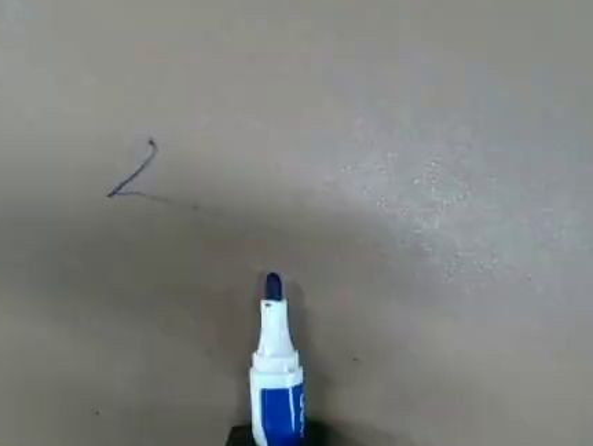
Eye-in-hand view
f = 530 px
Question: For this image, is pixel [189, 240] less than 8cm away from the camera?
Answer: no

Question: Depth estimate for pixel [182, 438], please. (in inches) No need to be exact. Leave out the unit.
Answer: 6

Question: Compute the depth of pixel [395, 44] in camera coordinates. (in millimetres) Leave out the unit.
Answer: 151

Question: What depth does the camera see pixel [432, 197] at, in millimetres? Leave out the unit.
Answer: 151

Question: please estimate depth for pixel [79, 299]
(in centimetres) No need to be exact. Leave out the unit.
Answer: 15

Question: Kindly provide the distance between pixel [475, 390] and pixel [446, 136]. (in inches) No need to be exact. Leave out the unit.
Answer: 3

